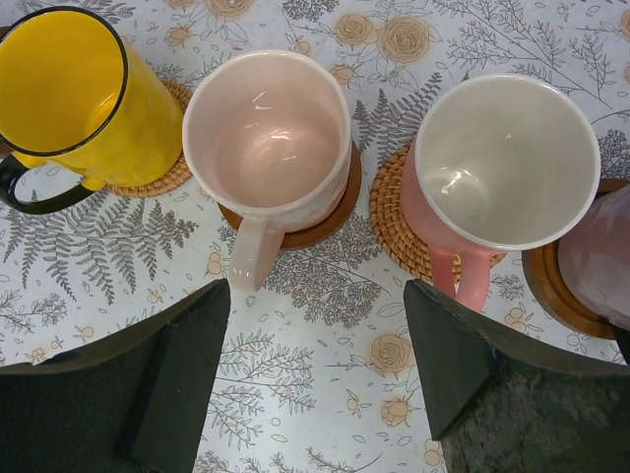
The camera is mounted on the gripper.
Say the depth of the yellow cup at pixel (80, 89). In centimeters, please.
26
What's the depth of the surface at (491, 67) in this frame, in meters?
0.29
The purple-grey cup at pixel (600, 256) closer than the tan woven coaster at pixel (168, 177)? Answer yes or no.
yes
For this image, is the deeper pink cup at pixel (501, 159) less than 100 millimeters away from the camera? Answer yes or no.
no
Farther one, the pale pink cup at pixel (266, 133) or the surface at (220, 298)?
pale pink cup at pixel (266, 133)
